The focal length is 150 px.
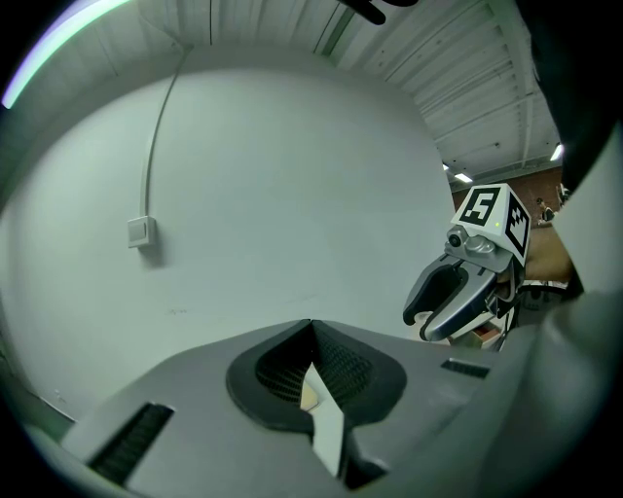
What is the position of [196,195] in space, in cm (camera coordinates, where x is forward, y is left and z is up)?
(41.9, 40.8, 18.7)

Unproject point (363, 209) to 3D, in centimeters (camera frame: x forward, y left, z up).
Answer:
(65.5, -23.7, 18.6)

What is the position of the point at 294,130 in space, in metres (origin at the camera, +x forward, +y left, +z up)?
(0.550, 0.082, 0.529)

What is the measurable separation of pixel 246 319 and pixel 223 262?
216mm

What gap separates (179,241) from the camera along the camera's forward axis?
39.9cm

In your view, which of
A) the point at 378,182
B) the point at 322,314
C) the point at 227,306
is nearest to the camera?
the point at 227,306

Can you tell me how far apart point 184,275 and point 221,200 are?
0.944 ft

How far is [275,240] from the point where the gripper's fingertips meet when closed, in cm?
43.4

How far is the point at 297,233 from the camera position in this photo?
540 mm

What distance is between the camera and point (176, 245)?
39.4 centimetres

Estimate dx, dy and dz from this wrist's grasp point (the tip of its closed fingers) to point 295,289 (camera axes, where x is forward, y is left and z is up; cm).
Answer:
(41.9, 7.2, -9.5)

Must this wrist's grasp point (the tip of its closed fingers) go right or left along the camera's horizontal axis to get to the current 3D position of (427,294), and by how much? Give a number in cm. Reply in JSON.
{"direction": "right", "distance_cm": 15.4}

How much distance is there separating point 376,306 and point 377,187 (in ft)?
1.994

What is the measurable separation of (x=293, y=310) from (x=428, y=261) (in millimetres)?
944

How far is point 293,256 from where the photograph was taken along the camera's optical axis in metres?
0.531

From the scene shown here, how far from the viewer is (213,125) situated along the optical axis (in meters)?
0.431

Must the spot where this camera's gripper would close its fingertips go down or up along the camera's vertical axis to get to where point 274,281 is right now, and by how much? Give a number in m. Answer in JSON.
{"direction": "down", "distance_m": 0.061}

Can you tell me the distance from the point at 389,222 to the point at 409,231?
7.13 inches

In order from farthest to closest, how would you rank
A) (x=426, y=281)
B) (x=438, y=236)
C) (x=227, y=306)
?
(x=438, y=236) → (x=227, y=306) → (x=426, y=281)

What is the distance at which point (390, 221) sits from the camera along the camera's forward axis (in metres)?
0.719

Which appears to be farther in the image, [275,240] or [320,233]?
[320,233]

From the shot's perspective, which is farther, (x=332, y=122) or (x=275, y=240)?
(x=332, y=122)

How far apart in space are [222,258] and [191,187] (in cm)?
28.4

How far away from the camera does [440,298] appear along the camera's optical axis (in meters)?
0.169

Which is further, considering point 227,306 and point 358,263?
point 358,263

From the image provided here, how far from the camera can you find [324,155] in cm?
59.4

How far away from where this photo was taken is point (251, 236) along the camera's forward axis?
0.484 m
